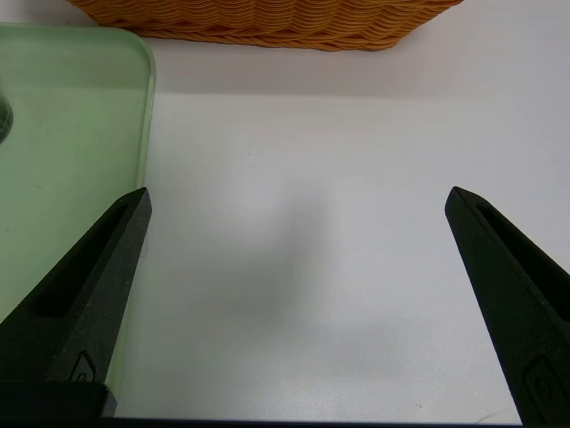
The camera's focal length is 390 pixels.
Operator: How much more distant than pixel (545, 399) is pixel (50, 112) in cm? No need to be exact.
Robot: Approx. 18 cm.
Operator: Any idea how far pixel (545, 399) is from pixel (268, 360) in cm? No need to be exact.
Robot: Approx. 16 cm.
Operator: Of pixel (566, 258) and pixel (268, 360), which sits deeper in the scene?
Robot: Pixel (566, 258).
